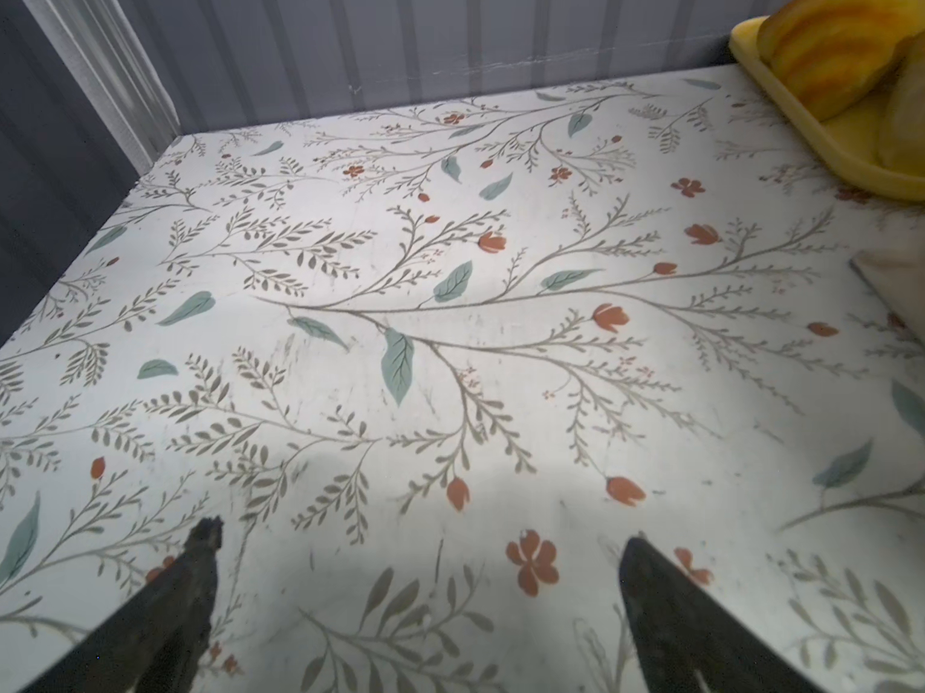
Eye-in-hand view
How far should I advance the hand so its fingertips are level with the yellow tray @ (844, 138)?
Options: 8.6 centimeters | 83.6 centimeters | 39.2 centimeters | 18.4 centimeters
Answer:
18.4 centimeters
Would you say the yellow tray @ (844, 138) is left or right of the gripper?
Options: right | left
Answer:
right
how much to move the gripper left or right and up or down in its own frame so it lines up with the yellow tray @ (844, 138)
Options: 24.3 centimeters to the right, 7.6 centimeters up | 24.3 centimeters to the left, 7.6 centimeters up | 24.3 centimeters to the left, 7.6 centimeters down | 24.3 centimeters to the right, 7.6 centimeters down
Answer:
24.3 centimeters to the right, 7.6 centimeters up
